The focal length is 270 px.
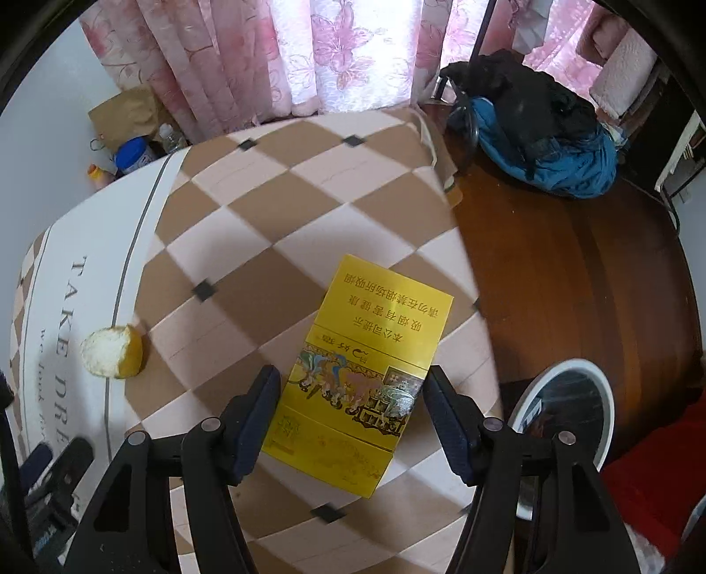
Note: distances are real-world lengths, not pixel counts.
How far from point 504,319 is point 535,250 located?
9.42 inches

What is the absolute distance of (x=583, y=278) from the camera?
59.8 cm

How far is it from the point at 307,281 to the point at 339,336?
0.049 metres

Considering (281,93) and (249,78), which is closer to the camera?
(249,78)

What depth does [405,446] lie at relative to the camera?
0.123 metres

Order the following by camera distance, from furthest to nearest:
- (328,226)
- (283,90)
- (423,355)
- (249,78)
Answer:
(283,90), (249,78), (328,226), (423,355)

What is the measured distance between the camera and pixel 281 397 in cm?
10.5

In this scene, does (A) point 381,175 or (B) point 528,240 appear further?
(B) point 528,240

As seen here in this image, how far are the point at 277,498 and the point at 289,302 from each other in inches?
4.35

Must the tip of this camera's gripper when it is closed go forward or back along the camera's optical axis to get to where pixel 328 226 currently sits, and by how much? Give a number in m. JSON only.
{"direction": "forward", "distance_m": 0.027}

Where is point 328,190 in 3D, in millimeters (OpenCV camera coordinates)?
(-14, -70, 163)

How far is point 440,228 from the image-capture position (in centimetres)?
15.5

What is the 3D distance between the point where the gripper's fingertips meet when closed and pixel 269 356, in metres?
0.045

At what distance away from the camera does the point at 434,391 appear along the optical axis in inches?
3.69

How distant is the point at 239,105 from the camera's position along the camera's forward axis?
56.9 centimetres

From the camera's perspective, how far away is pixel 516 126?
48.1 centimetres

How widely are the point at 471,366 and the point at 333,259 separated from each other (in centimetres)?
9.6

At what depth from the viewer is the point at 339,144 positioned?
0.574 ft

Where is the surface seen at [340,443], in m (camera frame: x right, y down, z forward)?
(-0.004, 0.055, 0.095)

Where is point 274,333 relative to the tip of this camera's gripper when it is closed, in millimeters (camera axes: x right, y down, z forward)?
(-41, -19, 11)

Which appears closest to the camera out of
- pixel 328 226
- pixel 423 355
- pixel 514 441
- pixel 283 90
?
pixel 514 441

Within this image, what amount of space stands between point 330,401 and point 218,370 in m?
0.074

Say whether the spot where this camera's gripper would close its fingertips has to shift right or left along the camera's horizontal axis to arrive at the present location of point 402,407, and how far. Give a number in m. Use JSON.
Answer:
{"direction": "right", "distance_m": 0.019}

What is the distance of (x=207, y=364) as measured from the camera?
0.448ft

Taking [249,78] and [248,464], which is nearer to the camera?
[248,464]

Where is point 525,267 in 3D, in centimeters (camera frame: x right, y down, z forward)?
(46.1, -8.5, 60.8)

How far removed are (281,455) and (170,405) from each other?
0.281 feet
